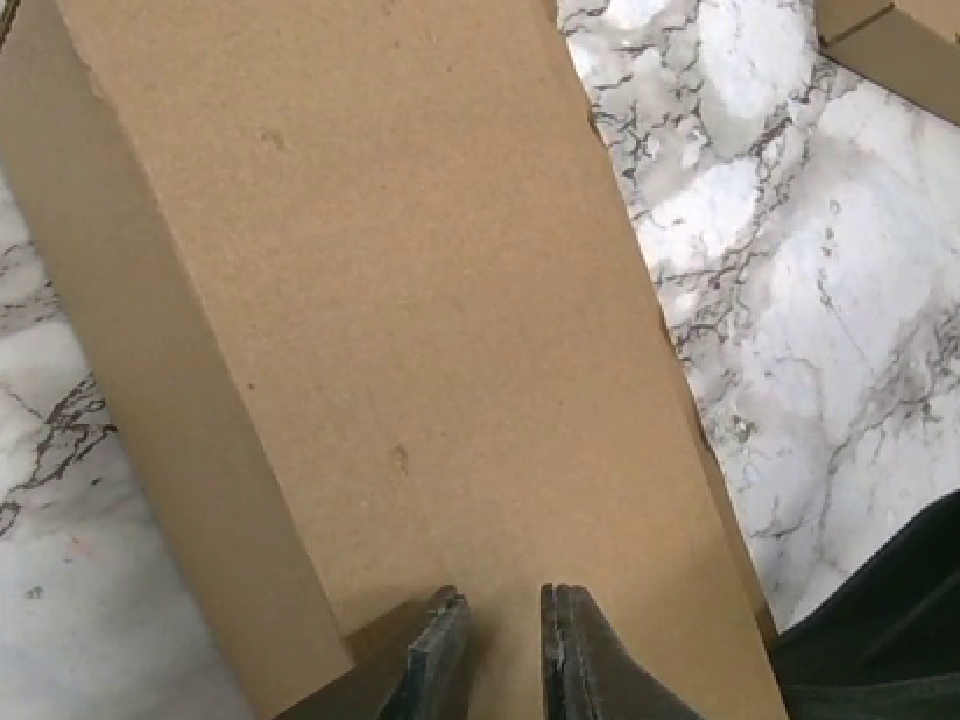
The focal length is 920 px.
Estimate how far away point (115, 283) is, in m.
0.146
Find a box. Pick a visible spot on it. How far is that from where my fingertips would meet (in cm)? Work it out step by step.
Where the fingertips would meet: at (502, 606), depth ≈ 14.9 cm
Box: at (308, 171), depth ≈ 14.4 cm
Forward = object depth − fingertip depth = 14.4 − 14.9 = -0.5 cm
Right of the fingertips ≈ -3.0 cm
Down from the fingertips ≈ -6.9 cm
Straight-line distance = √(forward² + right² + down²) = √((-0.5)² + (-3.0)² + (-6.9)²) = 7.5 cm
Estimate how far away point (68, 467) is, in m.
0.166
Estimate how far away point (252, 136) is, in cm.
13.9
